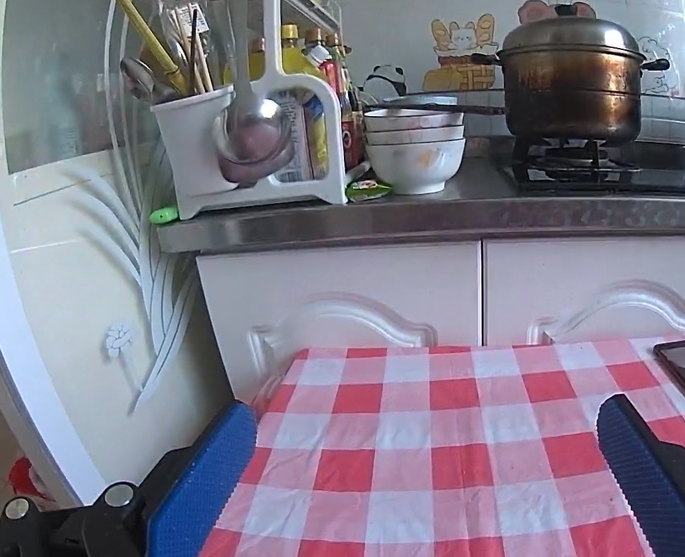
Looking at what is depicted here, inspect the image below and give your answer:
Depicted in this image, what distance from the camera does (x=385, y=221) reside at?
503 millimetres

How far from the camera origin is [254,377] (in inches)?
26.13

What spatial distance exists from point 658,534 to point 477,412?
38.9 centimetres

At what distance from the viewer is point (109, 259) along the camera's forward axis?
54.8 cm

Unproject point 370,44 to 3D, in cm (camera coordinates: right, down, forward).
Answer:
(4.4, -55.6, 91.4)

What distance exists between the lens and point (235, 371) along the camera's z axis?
668 mm

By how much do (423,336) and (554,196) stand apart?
0.833 feet

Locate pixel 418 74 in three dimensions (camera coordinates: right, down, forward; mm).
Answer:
(162, -480, 916)

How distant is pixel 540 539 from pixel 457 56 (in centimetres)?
96.0

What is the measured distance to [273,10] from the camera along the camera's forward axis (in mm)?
451

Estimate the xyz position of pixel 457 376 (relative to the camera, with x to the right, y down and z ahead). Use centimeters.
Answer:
(13.7, 12.0, 49.7)

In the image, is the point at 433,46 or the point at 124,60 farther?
the point at 433,46

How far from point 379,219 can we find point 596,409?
0.332 m

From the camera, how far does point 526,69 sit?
58.4cm

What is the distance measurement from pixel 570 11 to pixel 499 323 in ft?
1.878

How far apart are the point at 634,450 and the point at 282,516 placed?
34.0cm

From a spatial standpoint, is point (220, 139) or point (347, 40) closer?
point (220, 139)

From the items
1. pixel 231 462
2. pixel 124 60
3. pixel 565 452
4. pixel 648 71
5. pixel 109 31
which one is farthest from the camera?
pixel 648 71

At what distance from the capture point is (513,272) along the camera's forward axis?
0.511 metres

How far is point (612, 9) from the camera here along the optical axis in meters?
0.731

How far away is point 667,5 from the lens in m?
0.677

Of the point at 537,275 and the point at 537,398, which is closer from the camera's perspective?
the point at 537,398

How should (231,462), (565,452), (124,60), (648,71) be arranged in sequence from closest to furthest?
(231,462)
(565,452)
(124,60)
(648,71)
